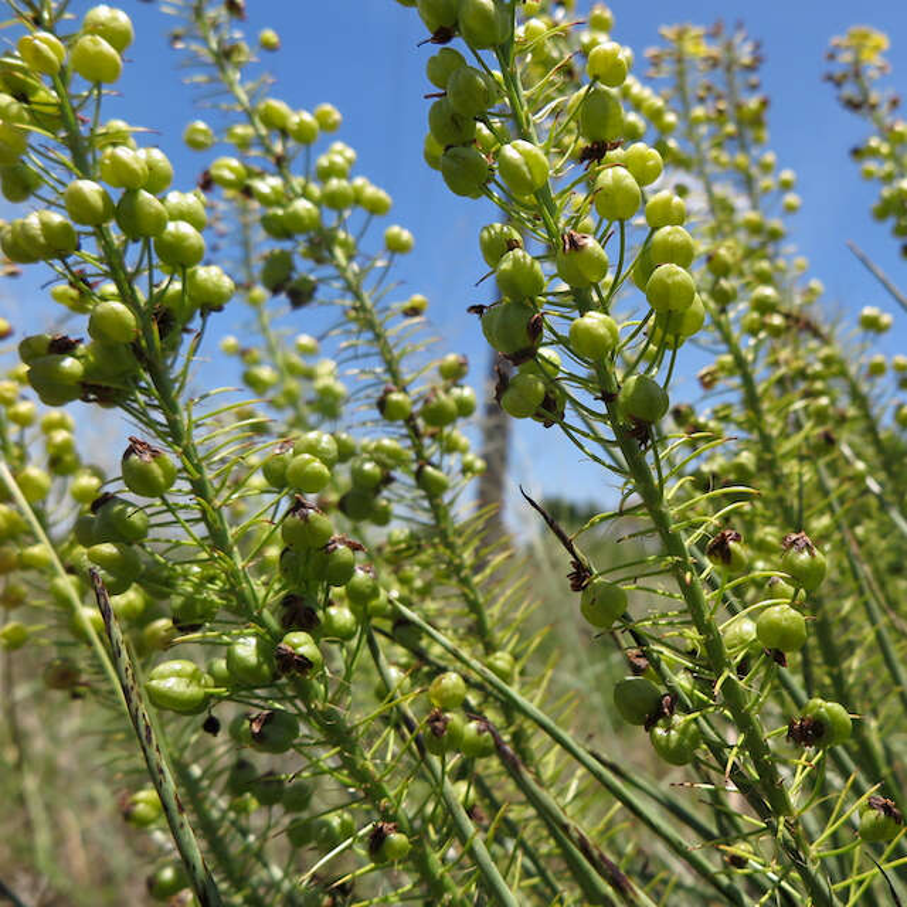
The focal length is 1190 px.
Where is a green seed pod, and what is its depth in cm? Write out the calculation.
Location: (179, 686)
Opposite edges: (146, 680), (209, 693)
Span in pixels = √((209 − 146)² + (693 − 680)²) = 64 px
Real span ≈ 1.1 cm
Depth = focal length × real span / span in pixels = 1190 × 1.1 / 64 = 20.5 cm
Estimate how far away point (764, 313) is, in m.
0.28
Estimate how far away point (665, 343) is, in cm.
19.8
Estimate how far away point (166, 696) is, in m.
0.20
